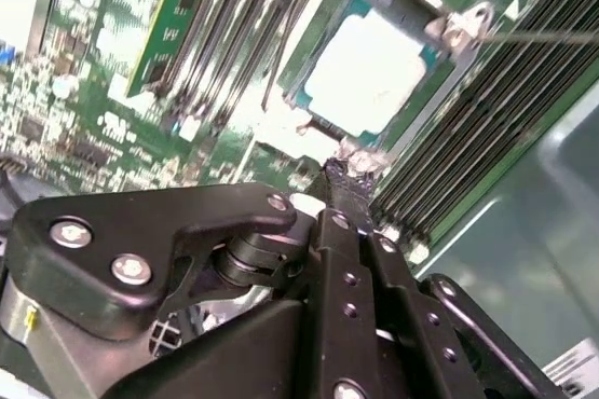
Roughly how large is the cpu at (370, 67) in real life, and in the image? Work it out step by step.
Real size ~ 4.8 cm
Endpoints: (331, 122), (397, 29)
Size in pixels = sqrt((397 - 331)**2 + (122 - 29)**2) = 114 px
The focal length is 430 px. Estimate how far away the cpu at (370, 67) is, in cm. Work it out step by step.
Distance = focal length * real size / size in pixels = 430 * 4.8 / 114 = 18.1 cm
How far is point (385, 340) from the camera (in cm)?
9.3
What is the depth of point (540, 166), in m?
0.203
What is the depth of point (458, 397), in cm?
7.3
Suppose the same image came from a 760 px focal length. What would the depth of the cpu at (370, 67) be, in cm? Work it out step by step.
Distance = focal length * real size / size in pixels = 760 * 4.8 / 114 = 32.0 cm
